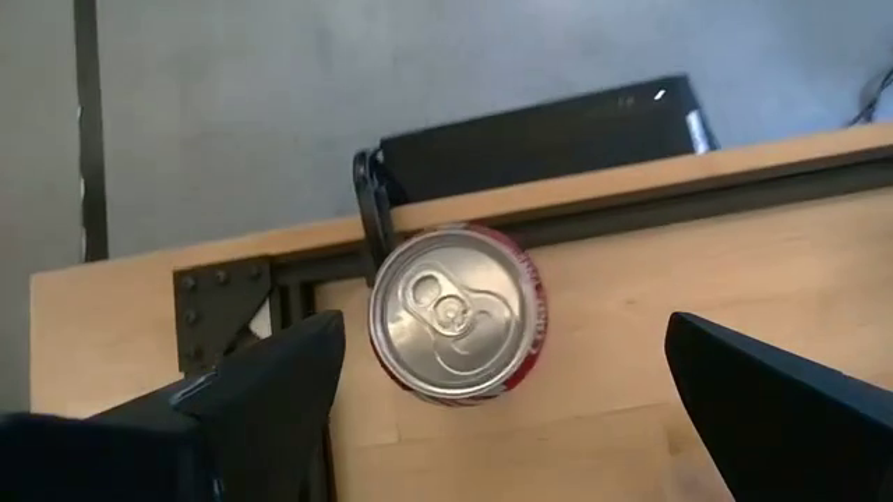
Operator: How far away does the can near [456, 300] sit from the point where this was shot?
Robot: 5.9 inches
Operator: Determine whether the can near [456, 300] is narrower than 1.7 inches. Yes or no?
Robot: No
